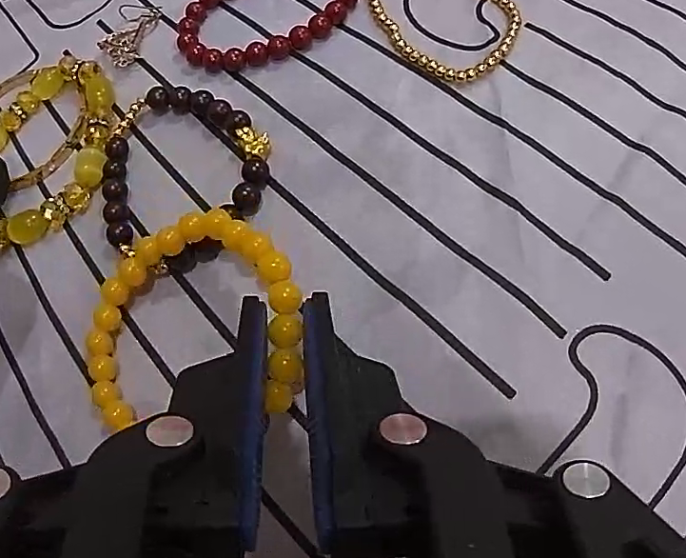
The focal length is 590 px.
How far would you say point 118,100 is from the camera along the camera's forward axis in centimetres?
18.9

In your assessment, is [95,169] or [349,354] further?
[95,169]

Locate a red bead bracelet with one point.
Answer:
(265, 8)

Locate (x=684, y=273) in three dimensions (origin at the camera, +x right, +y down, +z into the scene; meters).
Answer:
(0.086, 0.002, 0.131)

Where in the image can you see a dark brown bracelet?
(180, 150)

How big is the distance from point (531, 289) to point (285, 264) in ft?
0.20

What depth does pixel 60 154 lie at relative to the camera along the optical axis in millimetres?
183

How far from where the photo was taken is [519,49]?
0.17 m

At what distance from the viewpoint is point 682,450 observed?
0.12 meters

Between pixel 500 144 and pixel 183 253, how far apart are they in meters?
0.09

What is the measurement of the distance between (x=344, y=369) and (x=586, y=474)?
4.3cm

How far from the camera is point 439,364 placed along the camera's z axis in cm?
13.5

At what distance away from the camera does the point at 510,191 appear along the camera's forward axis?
14.9 cm

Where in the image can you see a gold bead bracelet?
(446,27)

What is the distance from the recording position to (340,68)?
176 mm

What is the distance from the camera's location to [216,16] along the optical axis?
196 mm

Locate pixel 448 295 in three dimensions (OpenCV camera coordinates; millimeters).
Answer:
(25, 4, 142)

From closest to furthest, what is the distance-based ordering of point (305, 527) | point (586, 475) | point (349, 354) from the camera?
point (586, 475), point (349, 354), point (305, 527)

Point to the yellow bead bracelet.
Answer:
(132, 284)

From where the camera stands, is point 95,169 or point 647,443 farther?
point 95,169

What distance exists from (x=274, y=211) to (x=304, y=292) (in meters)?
0.03
